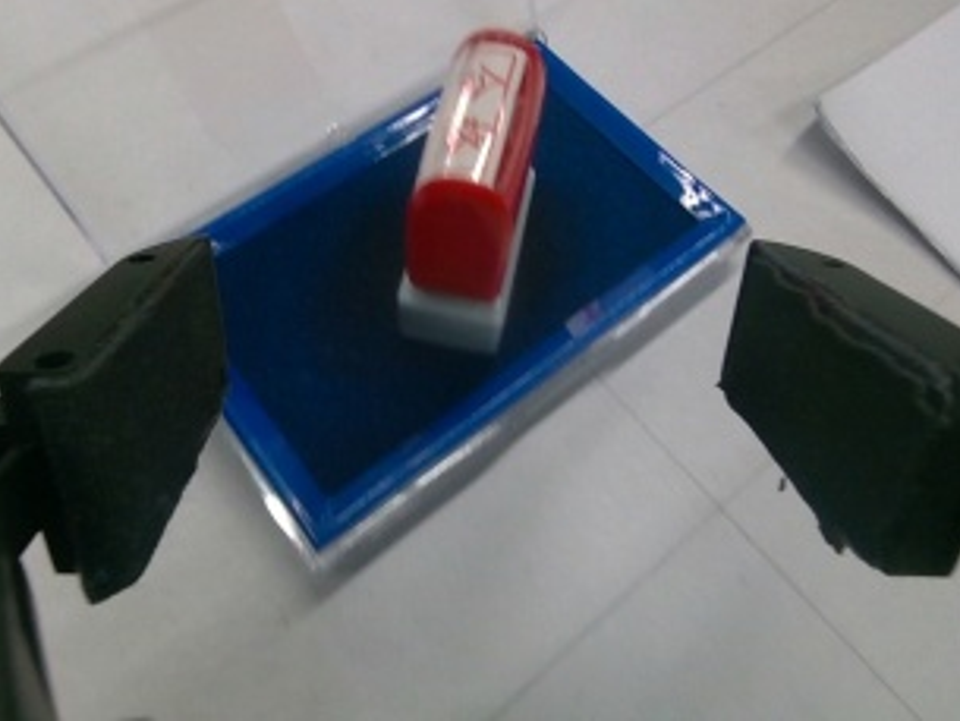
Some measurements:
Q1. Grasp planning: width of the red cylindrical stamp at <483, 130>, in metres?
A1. The red cylindrical stamp at <483, 130> is approximately 0.020 metres in width.

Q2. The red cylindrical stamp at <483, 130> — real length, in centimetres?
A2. In real life, the red cylindrical stamp at <483, 130> is about 5.2 centimetres long.

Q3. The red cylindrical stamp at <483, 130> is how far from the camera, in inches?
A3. In camera coordinates, the red cylindrical stamp at <483, 130> has a depth of 4.7 inches.

